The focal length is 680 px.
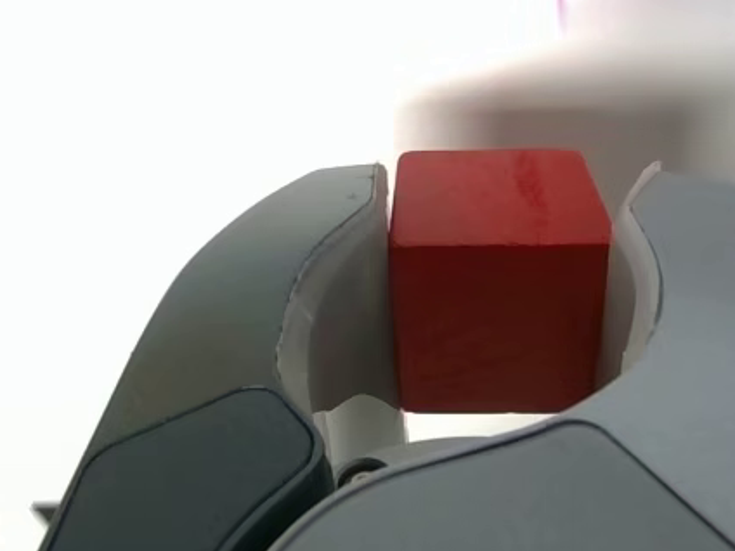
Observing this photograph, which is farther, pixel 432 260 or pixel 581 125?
pixel 581 125

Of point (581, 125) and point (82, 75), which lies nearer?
point (581, 125)

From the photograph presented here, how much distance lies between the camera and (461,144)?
0.640 feet

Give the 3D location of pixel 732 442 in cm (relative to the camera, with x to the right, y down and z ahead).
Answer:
(3.3, 1.5, 6.0)

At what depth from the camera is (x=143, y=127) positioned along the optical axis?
217mm

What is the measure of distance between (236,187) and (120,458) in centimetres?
15.9

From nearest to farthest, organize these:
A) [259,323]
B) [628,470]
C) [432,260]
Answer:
[628,470]
[259,323]
[432,260]

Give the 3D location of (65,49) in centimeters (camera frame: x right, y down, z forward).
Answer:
(-9.4, -7.0, 20.7)

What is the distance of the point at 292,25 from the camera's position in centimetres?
18.6

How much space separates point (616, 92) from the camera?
176 mm

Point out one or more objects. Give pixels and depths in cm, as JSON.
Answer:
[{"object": "red cube", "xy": [500, 276], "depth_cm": 10.9}]

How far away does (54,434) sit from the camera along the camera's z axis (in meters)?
0.325

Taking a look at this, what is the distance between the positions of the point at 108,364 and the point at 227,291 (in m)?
0.220

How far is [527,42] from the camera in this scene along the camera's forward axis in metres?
0.174

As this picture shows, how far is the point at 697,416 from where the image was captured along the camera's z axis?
0.063 m

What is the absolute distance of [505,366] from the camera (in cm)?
11.7

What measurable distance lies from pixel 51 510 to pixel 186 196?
22.5 cm

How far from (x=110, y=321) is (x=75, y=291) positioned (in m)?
0.017
